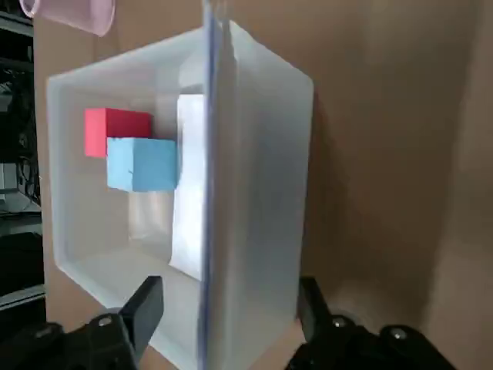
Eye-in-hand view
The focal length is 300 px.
With 40 centimeters more along my pointing direction, would I still be short of the plastic bin seen at <113, 238>?
No
Is the plastic bin seen at <113, 238> located on the left relative to the gripper in this image?
Yes
